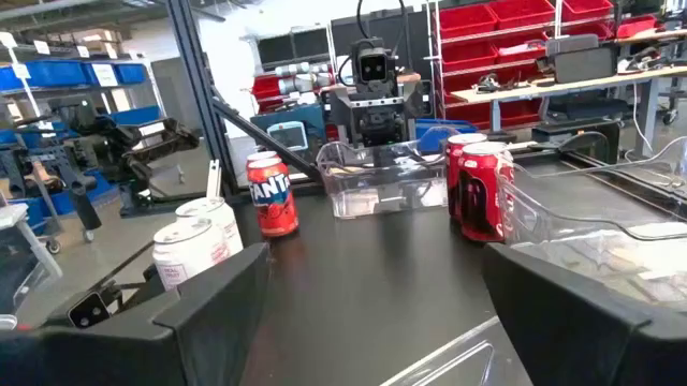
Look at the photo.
Prompt: Suppose the soda can @ <210, 208> gets towed away from the red Coca-Cola can @ <458, 140>. Which side of the soda can @ <210, 208> is at the back, left or right? Format: JSON
Response: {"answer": "right"}

Prompt: Which way must the camera pan, right or left, for the red Coca-Cola can @ <458, 140> to leave the frame without ever passing the middle? Format: JSON
Response: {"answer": "left"}

Prompt: If this photo were rotated 180 degrees, would the soda can @ <210, 208> end up left of centre? Format: JSON
Response: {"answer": "no"}

